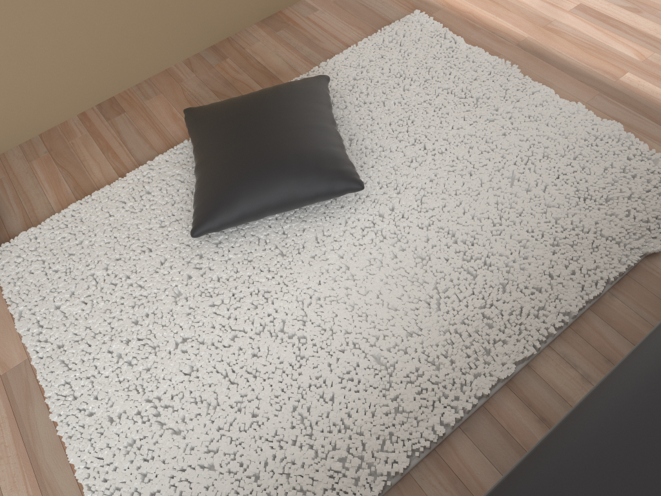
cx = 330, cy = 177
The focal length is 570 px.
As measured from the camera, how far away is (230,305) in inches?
67.8

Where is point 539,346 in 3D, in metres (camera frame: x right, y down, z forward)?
(0.56, 0.45, 1.53)

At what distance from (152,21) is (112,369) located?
4.72ft

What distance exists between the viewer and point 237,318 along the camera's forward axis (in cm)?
169

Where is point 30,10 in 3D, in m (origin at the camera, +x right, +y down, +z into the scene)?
(-1.10, -0.61, 2.08)

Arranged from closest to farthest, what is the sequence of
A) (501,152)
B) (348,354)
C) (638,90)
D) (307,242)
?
(348,354) → (307,242) → (501,152) → (638,90)

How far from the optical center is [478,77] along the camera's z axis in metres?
2.25

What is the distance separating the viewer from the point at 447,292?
1.67m

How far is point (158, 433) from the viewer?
4.90 feet

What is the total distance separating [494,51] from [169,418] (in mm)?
1848

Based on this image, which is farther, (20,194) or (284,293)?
(20,194)

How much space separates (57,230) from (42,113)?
2.00 ft

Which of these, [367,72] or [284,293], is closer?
[284,293]

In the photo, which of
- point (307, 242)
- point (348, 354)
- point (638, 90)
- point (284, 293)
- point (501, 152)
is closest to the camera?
point (348, 354)

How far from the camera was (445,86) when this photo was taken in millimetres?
2236

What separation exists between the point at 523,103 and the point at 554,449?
1412 mm

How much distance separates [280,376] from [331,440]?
22 cm

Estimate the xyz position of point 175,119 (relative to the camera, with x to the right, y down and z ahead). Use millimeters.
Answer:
(-641, -242, 2345)

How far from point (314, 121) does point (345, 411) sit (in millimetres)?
935

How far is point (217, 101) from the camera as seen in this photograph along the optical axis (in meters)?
2.39

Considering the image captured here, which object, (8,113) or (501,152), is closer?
(501,152)

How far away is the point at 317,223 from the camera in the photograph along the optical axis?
1.88 m

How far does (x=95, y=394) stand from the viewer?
1585mm
